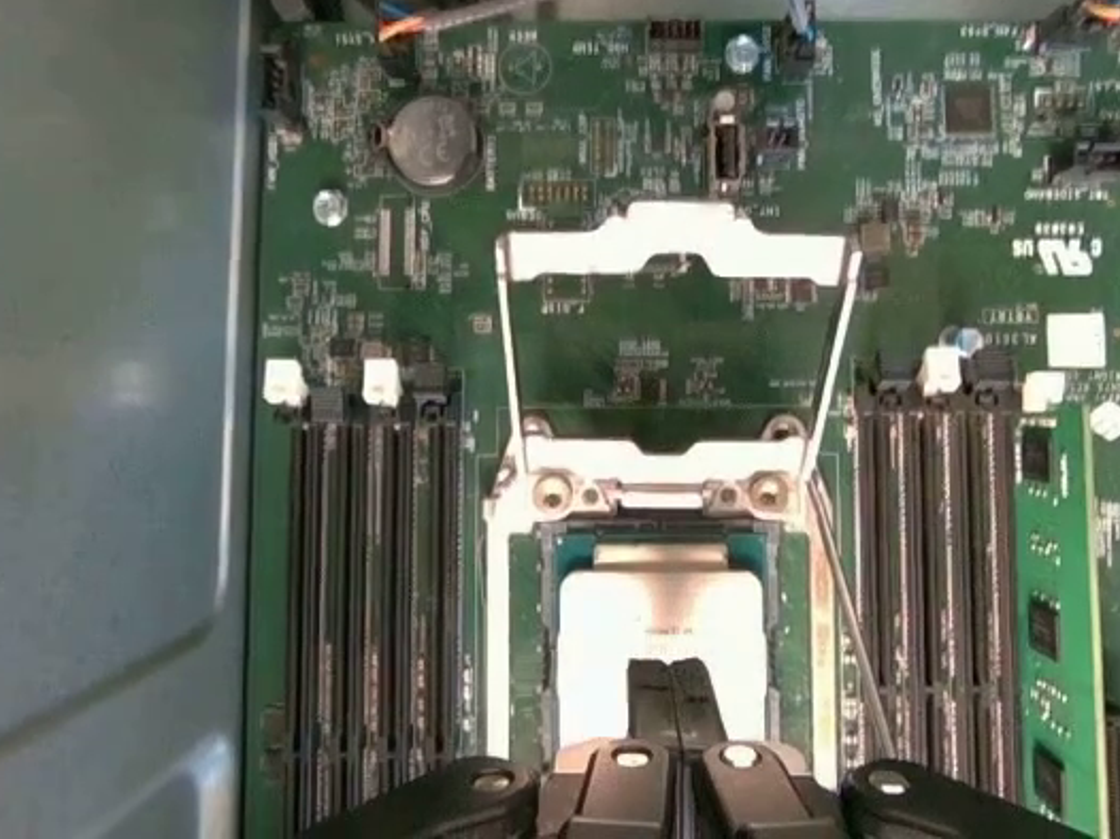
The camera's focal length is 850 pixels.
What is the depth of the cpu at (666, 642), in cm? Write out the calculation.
Actual size ≈ 4.3 cm
Opposite edges: (556, 647), (764, 638)
Apparent size = √((764 - 556)² + (647 - 638)²) = 208 px
Depth = focal length × actual size / apparent size = 850 × 4.3 / 208 = 17.6 cm
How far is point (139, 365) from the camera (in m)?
0.149
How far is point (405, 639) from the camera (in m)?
0.181
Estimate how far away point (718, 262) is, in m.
0.141
